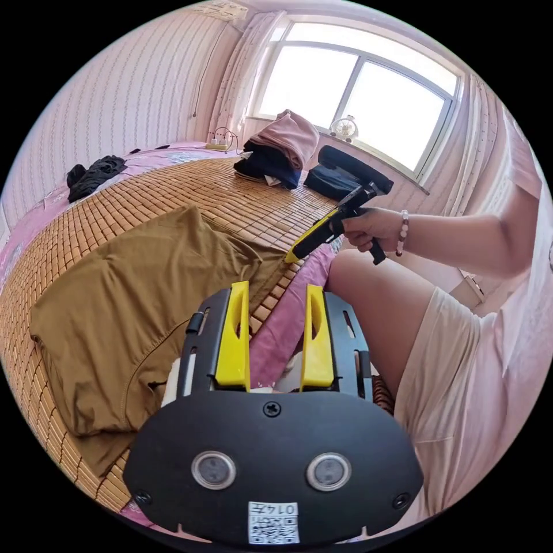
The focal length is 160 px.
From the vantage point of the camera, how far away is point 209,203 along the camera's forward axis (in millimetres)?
379

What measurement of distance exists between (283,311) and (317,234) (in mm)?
130

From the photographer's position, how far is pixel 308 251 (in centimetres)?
26.8

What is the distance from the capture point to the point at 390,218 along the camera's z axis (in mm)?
190

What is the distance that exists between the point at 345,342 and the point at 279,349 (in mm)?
151

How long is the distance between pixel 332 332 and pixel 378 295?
8.59 inches

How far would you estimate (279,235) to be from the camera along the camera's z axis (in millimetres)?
347

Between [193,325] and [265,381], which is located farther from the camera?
[265,381]

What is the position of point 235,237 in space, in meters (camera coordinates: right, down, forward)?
(-0.081, -0.085, 0.300)

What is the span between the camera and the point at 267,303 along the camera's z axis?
225mm

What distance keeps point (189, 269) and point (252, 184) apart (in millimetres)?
480

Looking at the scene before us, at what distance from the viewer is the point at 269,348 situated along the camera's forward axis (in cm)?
19.9

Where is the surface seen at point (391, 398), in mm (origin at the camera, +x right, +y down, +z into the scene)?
(184, 188, 181)

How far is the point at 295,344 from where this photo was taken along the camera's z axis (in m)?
0.236

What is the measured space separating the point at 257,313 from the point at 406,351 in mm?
225

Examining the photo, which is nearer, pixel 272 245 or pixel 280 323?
pixel 280 323

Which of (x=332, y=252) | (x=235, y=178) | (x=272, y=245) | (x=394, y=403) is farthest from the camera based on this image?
(x=235, y=178)

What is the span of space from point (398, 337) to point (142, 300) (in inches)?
14.30

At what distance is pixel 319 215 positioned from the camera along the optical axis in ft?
1.589

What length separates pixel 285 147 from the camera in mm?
459

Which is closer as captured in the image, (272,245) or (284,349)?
(284,349)

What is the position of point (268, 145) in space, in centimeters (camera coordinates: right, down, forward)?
(-3.6, -49.8, 46.9)

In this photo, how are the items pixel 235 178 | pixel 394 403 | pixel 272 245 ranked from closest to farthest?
pixel 394 403
pixel 272 245
pixel 235 178
